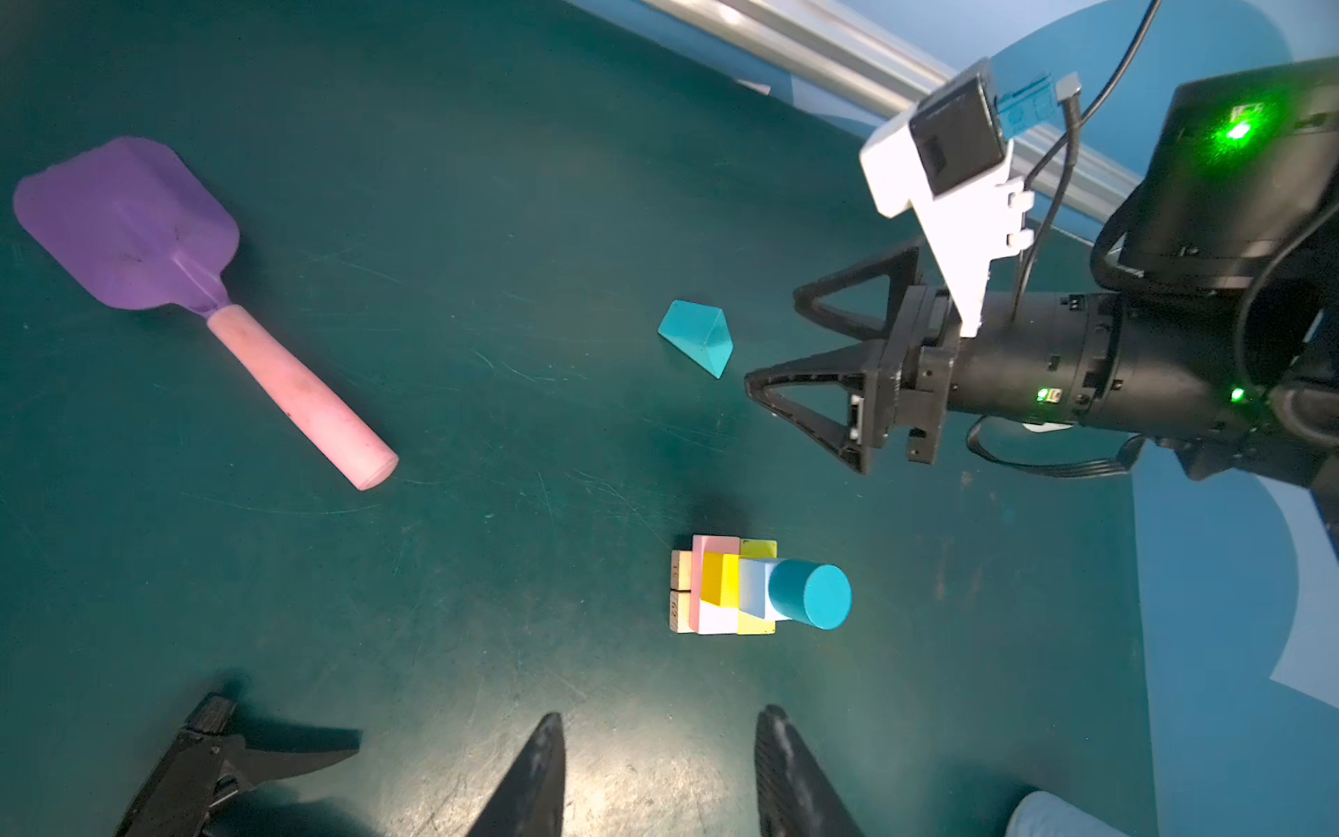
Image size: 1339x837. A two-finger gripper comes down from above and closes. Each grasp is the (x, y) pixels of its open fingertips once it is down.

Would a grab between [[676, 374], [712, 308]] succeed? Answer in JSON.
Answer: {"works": true}

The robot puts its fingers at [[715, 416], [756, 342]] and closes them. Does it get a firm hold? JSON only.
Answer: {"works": false, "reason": "misses"}

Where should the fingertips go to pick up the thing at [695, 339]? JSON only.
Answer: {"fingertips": [[680, 386], [708, 295]]}

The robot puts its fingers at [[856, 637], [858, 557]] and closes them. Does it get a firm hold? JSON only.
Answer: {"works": false, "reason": "misses"}

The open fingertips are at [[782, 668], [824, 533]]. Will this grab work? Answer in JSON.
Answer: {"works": true}

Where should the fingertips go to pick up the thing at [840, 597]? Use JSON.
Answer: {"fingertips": [[784, 631], [790, 546]]}

